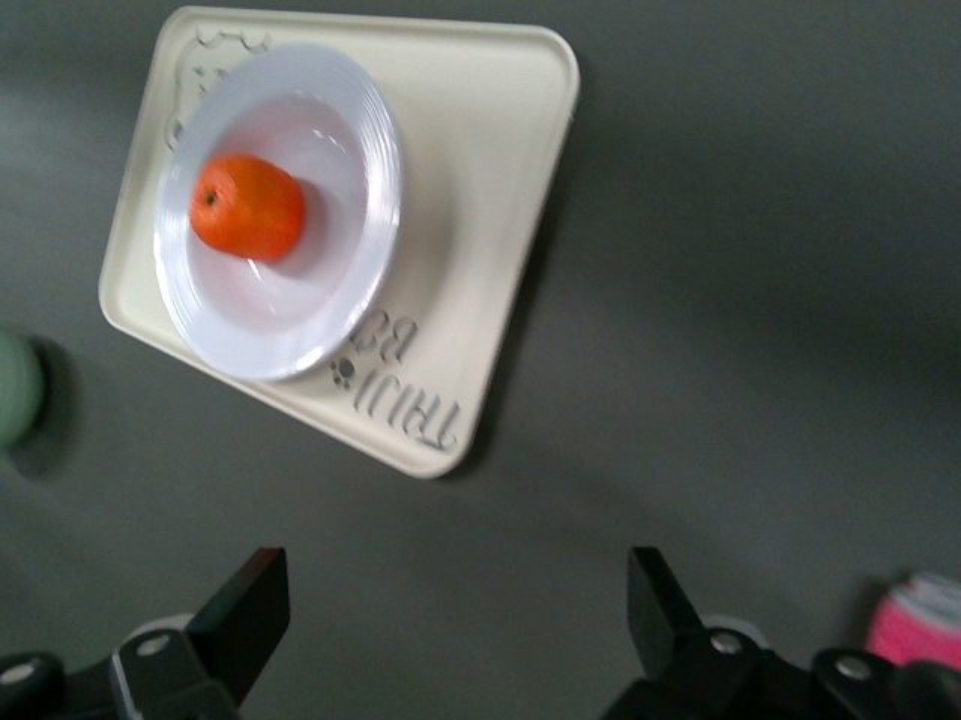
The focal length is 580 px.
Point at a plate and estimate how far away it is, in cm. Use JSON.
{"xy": [298, 105], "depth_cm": 40.5}
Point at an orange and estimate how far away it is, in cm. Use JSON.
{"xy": [248, 210], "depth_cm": 36.5}
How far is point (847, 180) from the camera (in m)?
0.264
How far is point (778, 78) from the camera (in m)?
0.279
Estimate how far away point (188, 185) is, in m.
0.435
